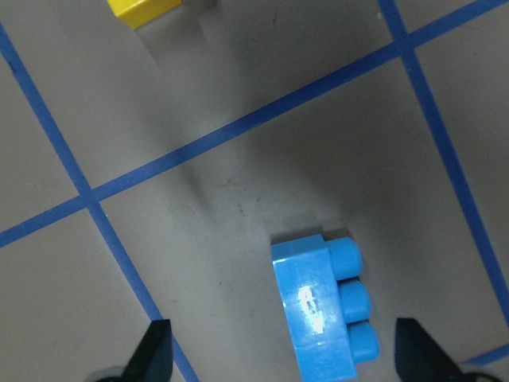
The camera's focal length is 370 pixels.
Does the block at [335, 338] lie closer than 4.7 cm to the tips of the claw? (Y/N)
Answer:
N.
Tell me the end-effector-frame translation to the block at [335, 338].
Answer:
Right 3.9 cm, down 4.8 cm, forward 7.8 cm.
